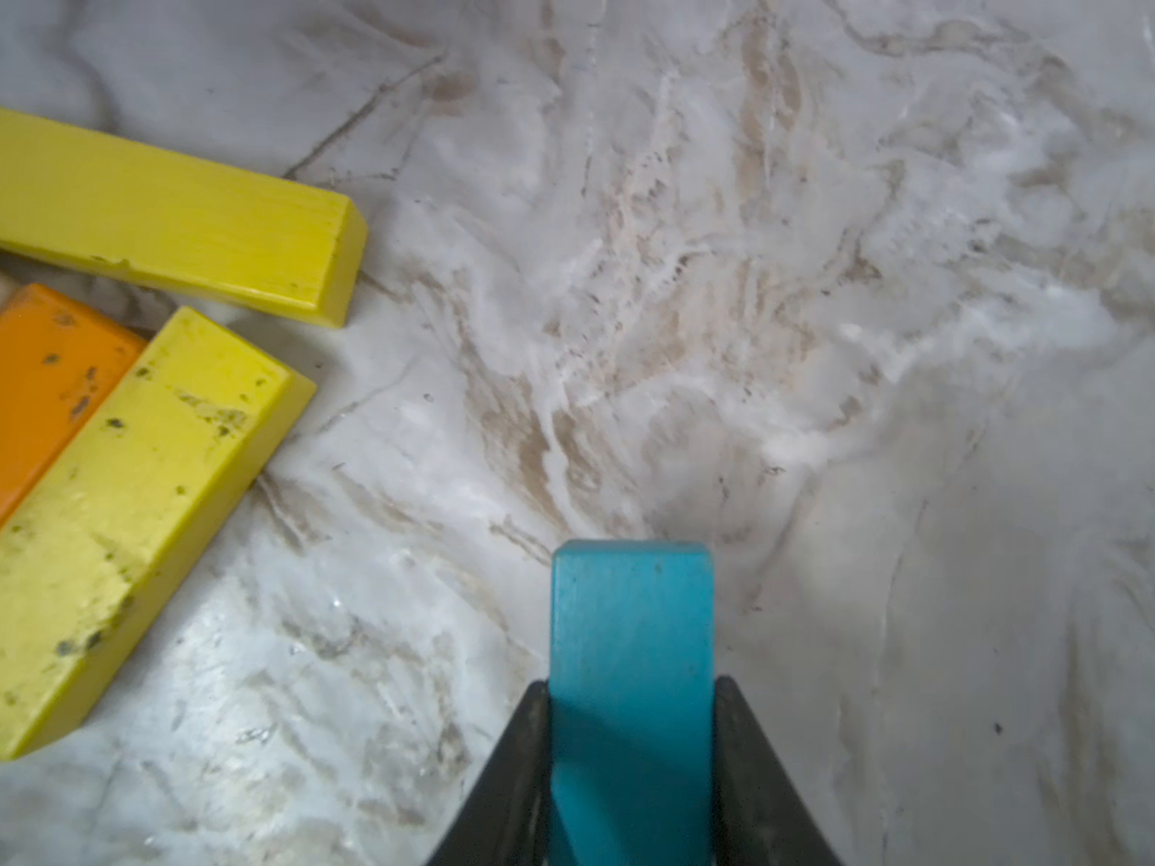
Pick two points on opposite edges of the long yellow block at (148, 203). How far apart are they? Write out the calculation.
Physical size ~ 3.1 cm
Edges: (128, 281), (162, 150)
Size in pixels = sqrt((162 - 128)**2 + (281 - 150)**2) = 135 px
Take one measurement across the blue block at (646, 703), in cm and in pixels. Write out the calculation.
Physical size ~ 2.8 cm
Edges: (551, 703), (712, 703)
Size in pixels = 712 - 551 = 161 px
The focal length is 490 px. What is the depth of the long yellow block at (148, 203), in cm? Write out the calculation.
Depth = focal length * physical size / size in pixels = 490 * 3.1 / 135 = 11.3 cm
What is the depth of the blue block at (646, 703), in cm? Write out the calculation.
Depth = focal length * physical size / size in pixels = 490 * 2.8 / 161 = 8.5 cm
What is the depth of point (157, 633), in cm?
11.5
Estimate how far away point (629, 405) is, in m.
0.141
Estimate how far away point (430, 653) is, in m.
0.123
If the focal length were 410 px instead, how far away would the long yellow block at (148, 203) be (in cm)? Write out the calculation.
Depth = focal length * physical size / size in pixels = 410 * 3.1 / 135 = 9.4 cm
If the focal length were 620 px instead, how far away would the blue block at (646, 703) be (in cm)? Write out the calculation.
Depth = focal length * physical size / size in pixels = 620 * 2.8 / 161 = 10.8 cm
